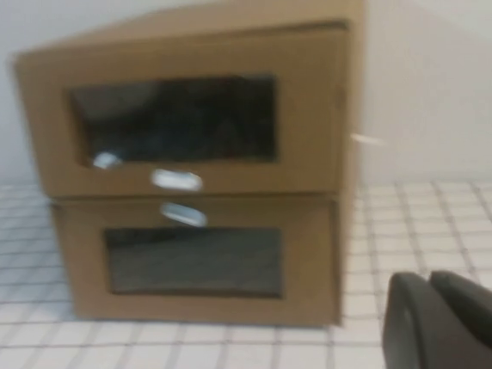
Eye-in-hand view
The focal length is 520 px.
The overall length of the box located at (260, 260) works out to 28 centimeters.
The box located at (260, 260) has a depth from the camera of 49 centimeters.
